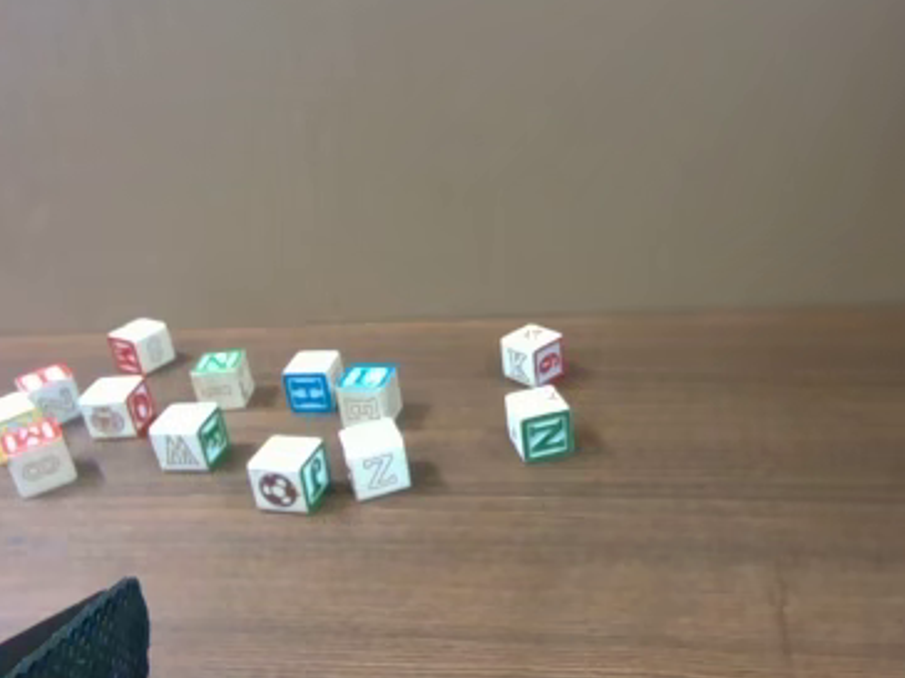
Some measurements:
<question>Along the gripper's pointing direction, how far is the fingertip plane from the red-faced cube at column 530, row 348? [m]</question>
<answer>The red-faced cube at column 530, row 348 is 0.400 m ahead.</answer>
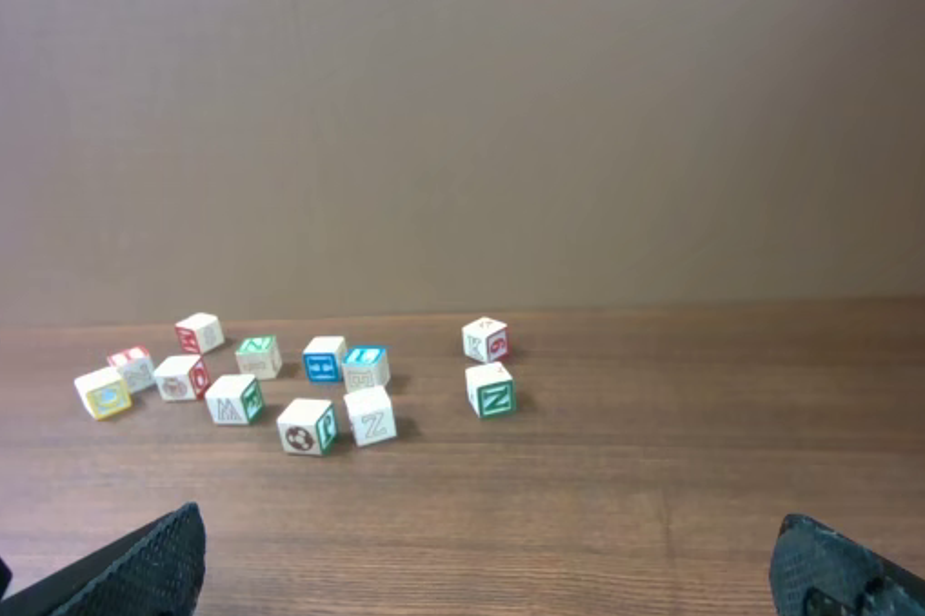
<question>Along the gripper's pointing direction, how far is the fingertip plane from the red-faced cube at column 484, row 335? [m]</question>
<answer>The red-faced cube at column 484, row 335 is 0.400 m ahead.</answer>
